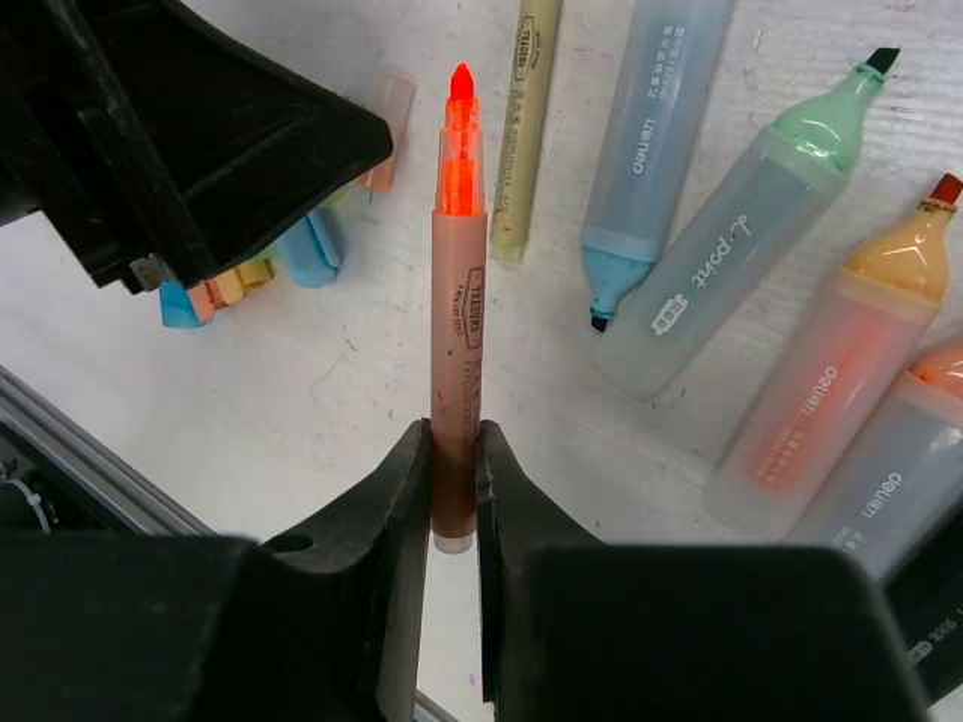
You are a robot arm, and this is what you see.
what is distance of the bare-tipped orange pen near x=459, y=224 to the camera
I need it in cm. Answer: 11.4 cm
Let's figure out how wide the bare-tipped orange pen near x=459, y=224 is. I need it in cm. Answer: 1.1 cm
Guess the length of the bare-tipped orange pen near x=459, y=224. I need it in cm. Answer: 10.5 cm
